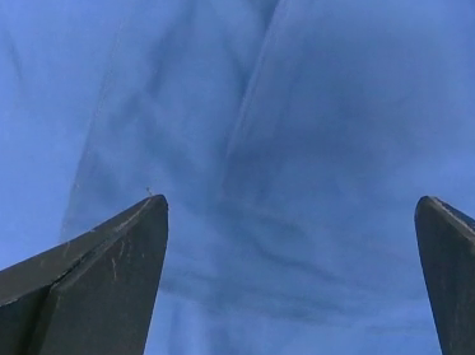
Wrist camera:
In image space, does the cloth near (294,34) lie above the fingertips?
yes
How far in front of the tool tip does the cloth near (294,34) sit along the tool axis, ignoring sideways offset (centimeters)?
8.7 cm
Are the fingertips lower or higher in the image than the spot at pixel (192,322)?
higher
